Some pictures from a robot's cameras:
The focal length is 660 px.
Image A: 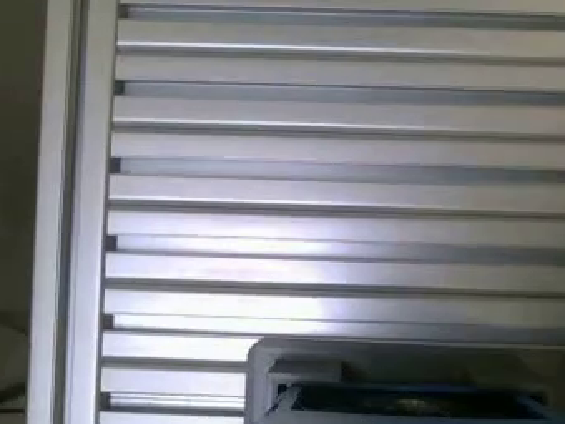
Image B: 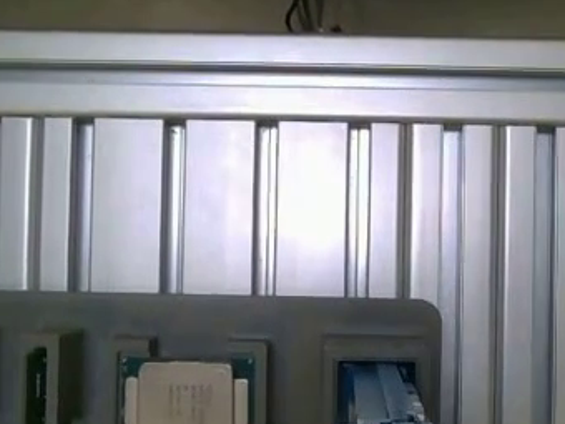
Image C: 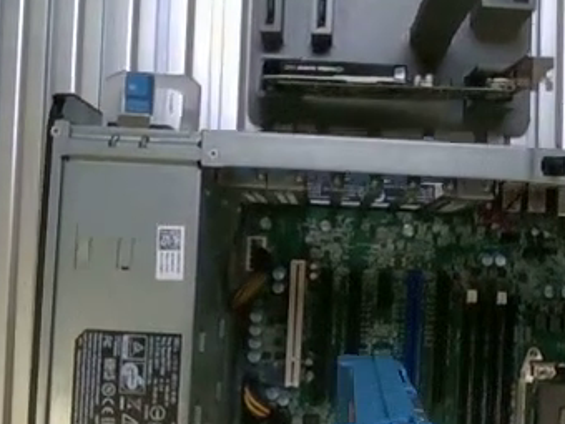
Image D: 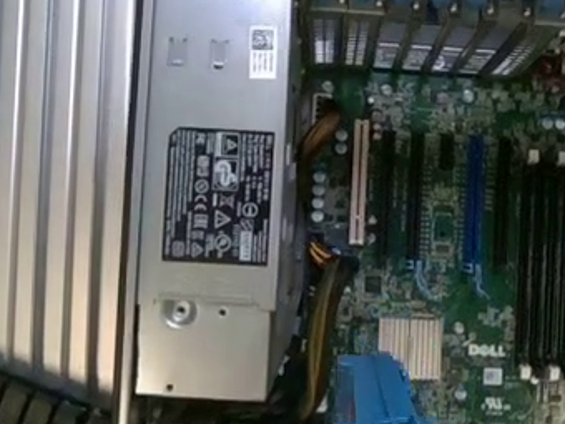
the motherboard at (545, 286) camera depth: 45 cm
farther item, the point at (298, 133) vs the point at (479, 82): The point at (479, 82)
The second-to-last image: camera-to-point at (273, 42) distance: 47 cm
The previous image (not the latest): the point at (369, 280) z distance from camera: 46 cm
